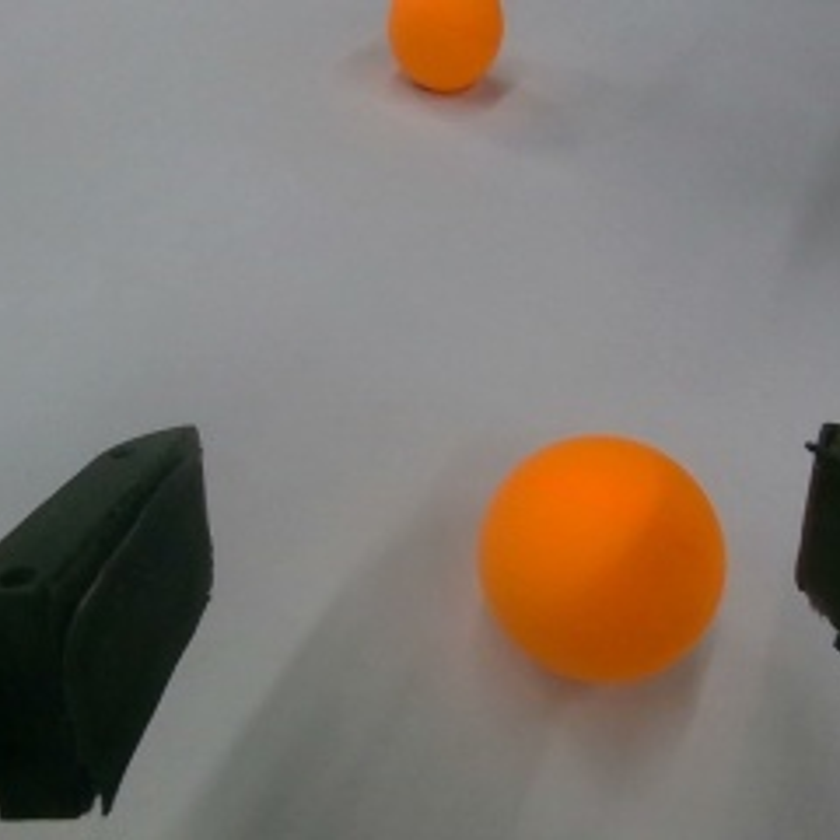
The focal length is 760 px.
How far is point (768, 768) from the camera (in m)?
0.13
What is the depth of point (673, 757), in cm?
12.7
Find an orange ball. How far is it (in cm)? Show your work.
Location: (600, 544)
Opposite edges: (481, 560), (722, 560)
Span in pixels = 722 - 481 = 241 px
True span ≈ 3.8 cm
Depth = focal length × true span / span in pixels = 760 × 3.8 / 241 = 12.0 cm
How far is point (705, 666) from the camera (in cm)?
13.9
